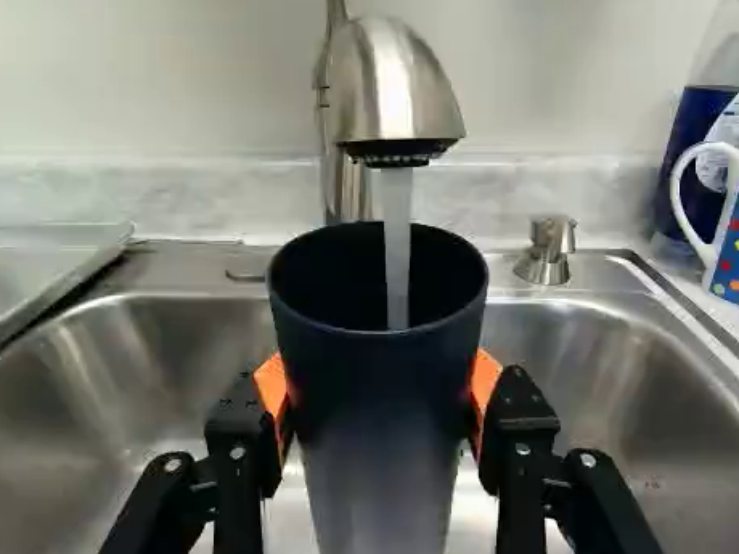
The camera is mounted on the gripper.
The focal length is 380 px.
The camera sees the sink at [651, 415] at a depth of 30 cm.
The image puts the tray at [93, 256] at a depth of 38 cm.
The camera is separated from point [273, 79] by 41 cm.
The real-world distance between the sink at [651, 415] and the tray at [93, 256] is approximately 52 cm.
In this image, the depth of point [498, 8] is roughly 37 cm.
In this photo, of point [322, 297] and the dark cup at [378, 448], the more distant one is point [322, 297].
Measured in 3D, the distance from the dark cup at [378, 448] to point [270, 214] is 39 cm.
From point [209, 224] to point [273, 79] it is 18 cm.
